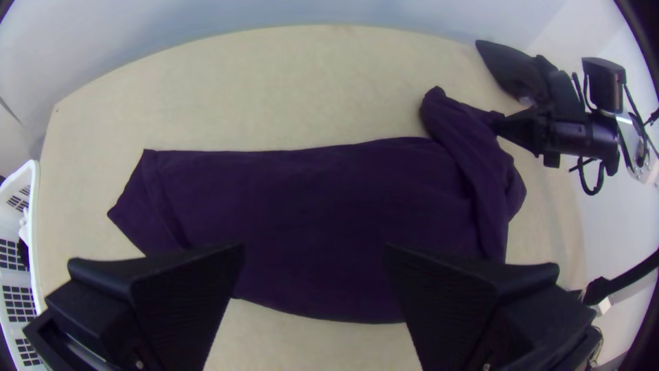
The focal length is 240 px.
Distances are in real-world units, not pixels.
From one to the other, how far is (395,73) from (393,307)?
1.076 feet

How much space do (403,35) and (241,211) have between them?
1.427ft

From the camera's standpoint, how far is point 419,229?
225mm

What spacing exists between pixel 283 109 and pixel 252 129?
46 millimetres

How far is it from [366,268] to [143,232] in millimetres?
236

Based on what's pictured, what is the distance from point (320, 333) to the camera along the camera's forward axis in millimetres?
205

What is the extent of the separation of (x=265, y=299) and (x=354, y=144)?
7.54 inches

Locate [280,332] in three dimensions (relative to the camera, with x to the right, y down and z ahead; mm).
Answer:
(-32, 139, 200)

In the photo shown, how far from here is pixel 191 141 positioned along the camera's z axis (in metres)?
0.246

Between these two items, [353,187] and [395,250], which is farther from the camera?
[353,187]

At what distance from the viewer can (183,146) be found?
0.798 ft

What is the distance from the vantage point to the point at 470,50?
41.2cm

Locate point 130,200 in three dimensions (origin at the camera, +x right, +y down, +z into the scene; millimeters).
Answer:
(-208, 12, 210)

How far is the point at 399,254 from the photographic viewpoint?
0.092 m

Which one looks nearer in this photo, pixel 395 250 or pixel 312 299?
pixel 395 250

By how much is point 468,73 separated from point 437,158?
303 millimetres

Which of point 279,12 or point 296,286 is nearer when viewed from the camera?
point 296,286

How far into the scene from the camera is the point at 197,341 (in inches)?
2.44

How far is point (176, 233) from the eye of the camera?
210 millimetres

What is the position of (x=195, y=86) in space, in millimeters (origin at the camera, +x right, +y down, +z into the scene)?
(-159, -141, 271)

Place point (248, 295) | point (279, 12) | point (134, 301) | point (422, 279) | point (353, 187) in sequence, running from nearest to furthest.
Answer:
point (134, 301)
point (422, 279)
point (248, 295)
point (353, 187)
point (279, 12)

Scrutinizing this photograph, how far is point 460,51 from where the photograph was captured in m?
0.397

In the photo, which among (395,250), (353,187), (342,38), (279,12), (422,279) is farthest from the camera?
(279,12)
